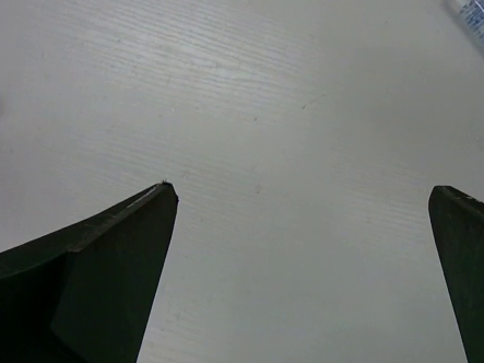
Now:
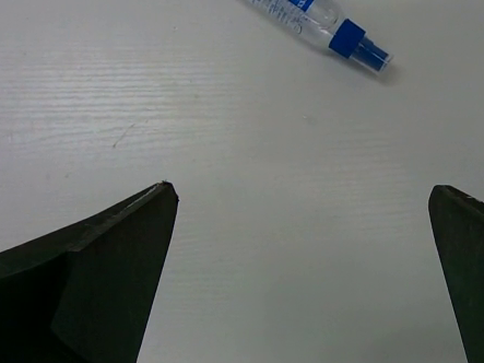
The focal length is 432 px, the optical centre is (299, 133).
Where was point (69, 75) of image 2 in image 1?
[282, 33]
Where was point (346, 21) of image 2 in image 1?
out of view
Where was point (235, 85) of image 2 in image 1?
[424, 90]
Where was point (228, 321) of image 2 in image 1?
[355, 296]
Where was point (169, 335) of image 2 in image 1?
[300, 288]
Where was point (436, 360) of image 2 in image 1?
out of view
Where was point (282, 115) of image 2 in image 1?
[458, 131]
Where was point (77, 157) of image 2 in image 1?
[268, 106]
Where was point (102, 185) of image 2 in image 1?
[282, 137]
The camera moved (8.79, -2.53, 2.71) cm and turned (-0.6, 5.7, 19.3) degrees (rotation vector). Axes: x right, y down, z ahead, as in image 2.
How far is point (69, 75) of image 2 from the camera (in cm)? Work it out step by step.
In image 1: (282, 33)
Lens distortion: small
With the camera's turn undone = (282, 33) rotated by (0.6, -5.7, -19.3) degrees = (206, 46)
Parallax in x = 206 - 69 = 137 px
Pixels from centre = 206 - 299 = -93 px
Depth = (focal length * move right - pixels from centre * move ahead) / parallax = (432 * 8.79 - (-93) * 2.71) / 137 = (3797.28 - (-252.03)) / 137 = 4049.31 / 137 = 29.6 cm
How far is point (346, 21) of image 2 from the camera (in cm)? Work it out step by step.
In image 1: out of view, so can't triangulate
Depth by eye ~ 27.9 cm
